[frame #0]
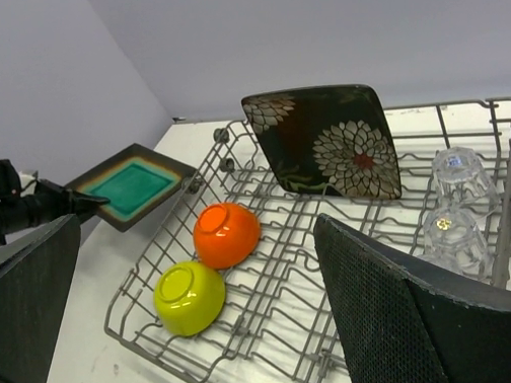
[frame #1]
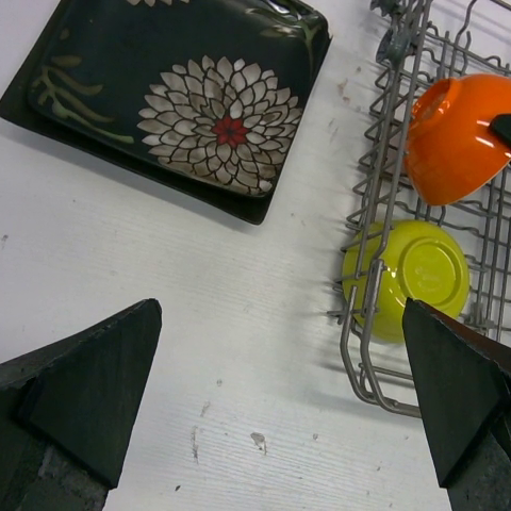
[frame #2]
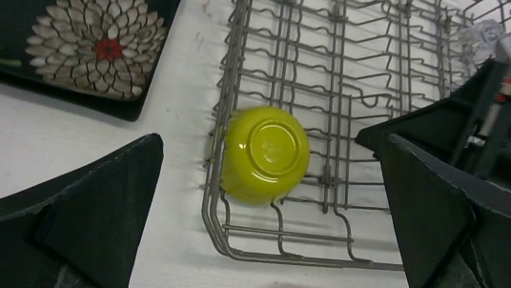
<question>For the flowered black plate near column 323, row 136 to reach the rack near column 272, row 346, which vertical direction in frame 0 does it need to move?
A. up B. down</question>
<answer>B. down</answer>
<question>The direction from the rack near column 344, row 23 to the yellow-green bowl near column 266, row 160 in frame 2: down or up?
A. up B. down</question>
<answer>B. down</answer>
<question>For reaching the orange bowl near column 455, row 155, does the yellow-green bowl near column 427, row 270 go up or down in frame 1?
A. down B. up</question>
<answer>B. up</answer>
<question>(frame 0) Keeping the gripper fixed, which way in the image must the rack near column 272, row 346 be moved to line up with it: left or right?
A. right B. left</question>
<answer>B. left</answer>
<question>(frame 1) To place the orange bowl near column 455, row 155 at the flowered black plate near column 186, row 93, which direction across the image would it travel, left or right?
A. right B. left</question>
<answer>B. left</answer>
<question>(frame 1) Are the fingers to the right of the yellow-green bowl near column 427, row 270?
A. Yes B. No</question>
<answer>B. No</answer>
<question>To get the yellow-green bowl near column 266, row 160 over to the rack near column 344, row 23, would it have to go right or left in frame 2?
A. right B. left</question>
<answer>A. right</answer>
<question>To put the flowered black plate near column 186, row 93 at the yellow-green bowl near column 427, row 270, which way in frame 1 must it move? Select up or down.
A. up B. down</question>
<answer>B. down</answer>
